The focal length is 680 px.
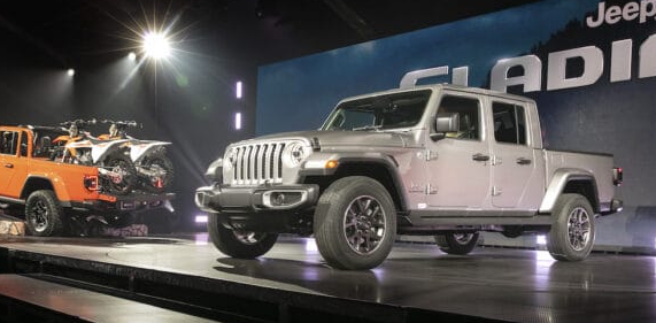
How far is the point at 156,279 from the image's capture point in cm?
453

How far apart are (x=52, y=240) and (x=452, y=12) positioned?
7188 millimetres

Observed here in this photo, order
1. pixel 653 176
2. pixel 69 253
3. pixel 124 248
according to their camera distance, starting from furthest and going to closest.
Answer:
1. pixel 653 176
2. pixel 124 248
3. pixel 69 253

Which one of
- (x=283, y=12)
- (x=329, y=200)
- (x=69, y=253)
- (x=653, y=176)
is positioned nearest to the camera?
(x=329, y=200)

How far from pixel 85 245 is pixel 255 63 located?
773 centimetres

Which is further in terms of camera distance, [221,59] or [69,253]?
[221,59]

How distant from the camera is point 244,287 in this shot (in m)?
3.85

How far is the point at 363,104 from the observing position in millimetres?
6044

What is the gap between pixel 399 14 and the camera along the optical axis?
11987mm

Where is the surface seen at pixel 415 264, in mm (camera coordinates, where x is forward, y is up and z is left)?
(5623, -847, -713)

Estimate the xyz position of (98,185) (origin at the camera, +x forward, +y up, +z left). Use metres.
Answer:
(9.76, -0.35, 3.33)

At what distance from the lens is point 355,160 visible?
4.87 m

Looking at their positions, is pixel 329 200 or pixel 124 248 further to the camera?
pixel 124 248

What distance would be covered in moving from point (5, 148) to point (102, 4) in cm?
369

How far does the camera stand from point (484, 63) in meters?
10.9

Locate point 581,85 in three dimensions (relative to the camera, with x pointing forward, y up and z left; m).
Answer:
(9.74, 1.06, -3.56)

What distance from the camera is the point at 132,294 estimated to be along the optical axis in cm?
482

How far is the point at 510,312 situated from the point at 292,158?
2328 mm

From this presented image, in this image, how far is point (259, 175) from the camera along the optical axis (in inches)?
204

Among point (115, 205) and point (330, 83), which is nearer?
point (115, 205)

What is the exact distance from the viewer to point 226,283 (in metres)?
3.95

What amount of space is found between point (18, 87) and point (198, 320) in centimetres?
1111

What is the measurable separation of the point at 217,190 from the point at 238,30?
30.7ft
